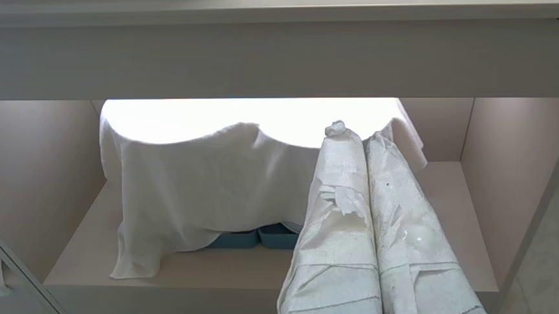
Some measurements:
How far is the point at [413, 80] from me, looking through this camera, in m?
The camera is 0.458 m from the point at [413, 80].
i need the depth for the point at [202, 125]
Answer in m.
I'd say 0.718 m.
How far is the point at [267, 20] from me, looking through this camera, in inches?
The depth is 16.9 in.
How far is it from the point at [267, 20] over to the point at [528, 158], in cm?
Close to 42.7 cm.
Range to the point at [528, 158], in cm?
Approximately 58.2 cm.
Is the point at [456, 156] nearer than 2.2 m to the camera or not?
Yes.
